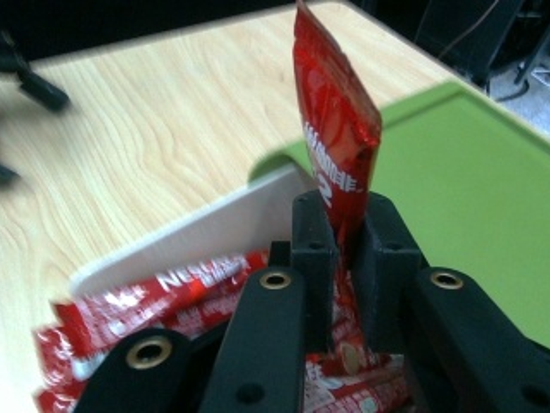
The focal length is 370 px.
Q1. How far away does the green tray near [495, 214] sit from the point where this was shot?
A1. around 15.1 cm

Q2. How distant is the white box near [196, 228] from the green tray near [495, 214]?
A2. around 12.6 cm

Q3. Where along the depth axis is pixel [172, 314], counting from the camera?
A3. around 15.2 cm

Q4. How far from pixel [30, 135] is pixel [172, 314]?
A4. around 28.3 cm

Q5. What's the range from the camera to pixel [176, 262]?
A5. around 16.3 cm

